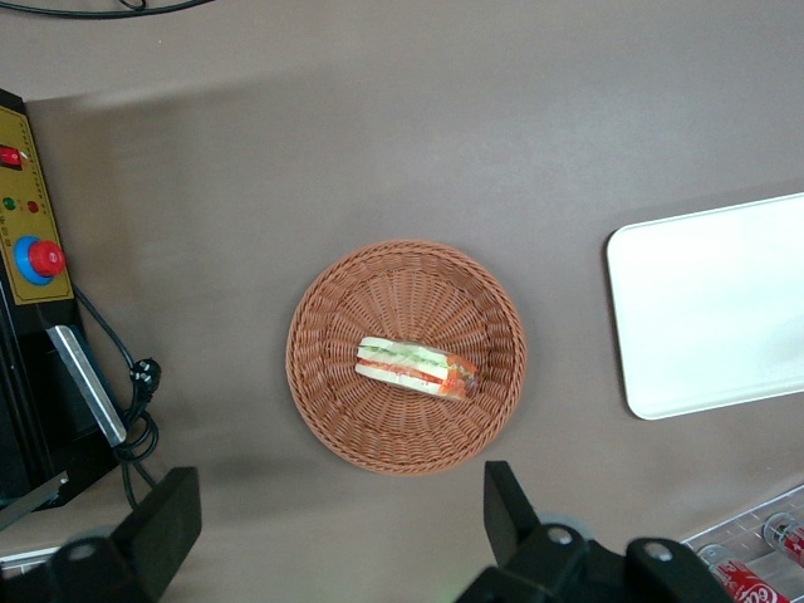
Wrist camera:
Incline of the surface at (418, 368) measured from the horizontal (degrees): 46
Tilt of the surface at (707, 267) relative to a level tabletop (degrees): 0
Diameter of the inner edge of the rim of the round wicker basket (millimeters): 272
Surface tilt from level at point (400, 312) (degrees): 1
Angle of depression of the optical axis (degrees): 85
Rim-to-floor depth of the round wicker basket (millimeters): 45
